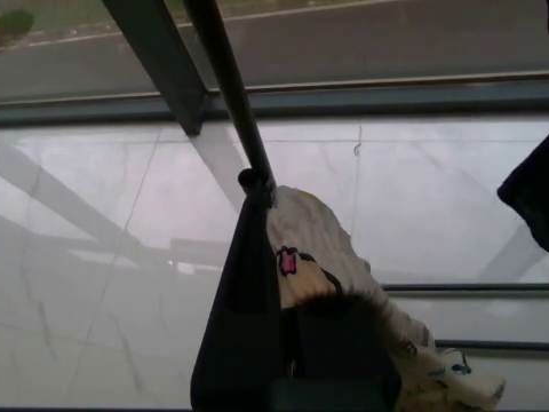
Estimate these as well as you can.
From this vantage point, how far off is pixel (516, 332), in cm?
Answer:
97.1 centimetres
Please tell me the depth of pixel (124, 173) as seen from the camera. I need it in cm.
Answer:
140.1 centimetres
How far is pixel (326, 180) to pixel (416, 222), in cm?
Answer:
30.2 centimetres
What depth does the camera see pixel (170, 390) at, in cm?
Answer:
101.5 centimetres
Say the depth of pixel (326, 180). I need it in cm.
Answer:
124.5 centimetres
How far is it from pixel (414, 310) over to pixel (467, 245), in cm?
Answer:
24.0 centimetres
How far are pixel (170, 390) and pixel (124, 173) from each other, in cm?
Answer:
81.0 centimetres
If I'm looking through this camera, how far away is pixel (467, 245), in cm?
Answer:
108.2 centimetres
